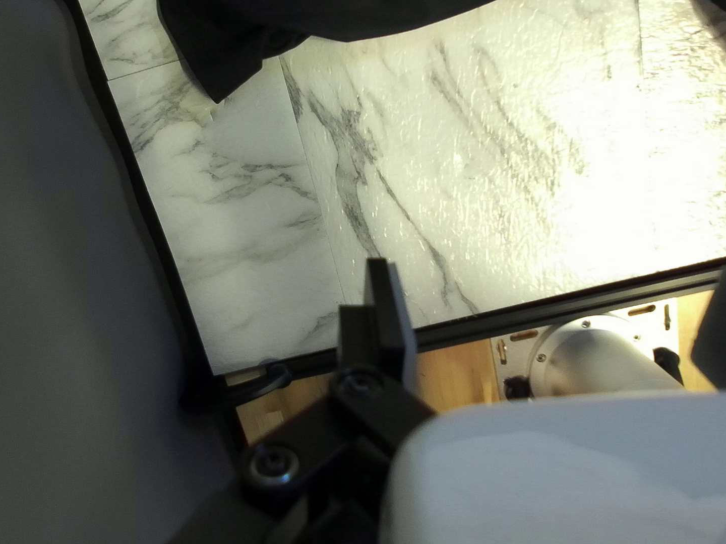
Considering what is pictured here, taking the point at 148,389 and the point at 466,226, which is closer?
the point at 148,389

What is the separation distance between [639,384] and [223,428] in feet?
1.361

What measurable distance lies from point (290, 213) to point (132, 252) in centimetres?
15.1

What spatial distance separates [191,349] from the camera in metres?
0.568

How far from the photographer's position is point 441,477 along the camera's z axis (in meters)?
0.073

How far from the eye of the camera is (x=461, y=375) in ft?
1.960

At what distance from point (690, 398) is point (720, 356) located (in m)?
0.071

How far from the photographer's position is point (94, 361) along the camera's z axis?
41.0 centimetres

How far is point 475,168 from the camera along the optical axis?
0.529 m

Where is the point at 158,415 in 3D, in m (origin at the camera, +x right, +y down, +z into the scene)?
(-0.188, 0.133, 0.494)

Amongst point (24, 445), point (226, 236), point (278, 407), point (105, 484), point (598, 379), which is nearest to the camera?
point (24, 445)

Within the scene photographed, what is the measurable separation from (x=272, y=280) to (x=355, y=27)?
0.243 m

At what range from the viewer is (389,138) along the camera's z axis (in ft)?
1.692

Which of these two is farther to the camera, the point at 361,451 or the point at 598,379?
the point at 598,379

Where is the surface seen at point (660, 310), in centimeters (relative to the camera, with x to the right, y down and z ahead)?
(29.5, 3.9, 57.6)

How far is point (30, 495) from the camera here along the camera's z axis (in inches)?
12.57

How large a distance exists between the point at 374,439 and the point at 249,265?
463mm

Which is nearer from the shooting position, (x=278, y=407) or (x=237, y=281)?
(x=237, y=281)

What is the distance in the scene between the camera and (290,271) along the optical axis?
55.0 centimetres

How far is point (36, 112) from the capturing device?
40.1 cm

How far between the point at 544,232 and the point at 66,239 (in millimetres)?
425

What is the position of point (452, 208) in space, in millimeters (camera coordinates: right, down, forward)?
(85, -61, 539)

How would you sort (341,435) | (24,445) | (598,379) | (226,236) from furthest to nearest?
(226,236), (598,379), (24,445), (341,435)
